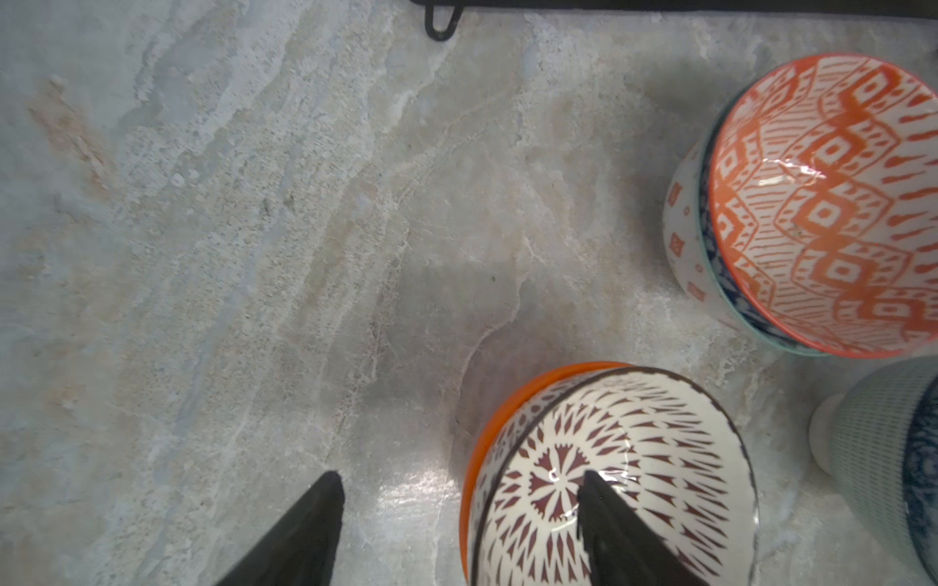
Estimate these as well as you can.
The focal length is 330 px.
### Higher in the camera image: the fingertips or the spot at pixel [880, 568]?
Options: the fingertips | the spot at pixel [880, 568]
the fingertips

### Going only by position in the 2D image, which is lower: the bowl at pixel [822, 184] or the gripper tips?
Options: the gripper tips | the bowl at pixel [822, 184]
the gripper tips

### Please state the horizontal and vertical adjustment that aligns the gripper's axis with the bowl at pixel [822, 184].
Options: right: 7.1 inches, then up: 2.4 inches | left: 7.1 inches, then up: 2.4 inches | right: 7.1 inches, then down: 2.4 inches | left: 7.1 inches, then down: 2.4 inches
right: 7.1 inches, then up: 2.4 inches

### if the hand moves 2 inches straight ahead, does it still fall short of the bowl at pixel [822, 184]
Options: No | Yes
Yes

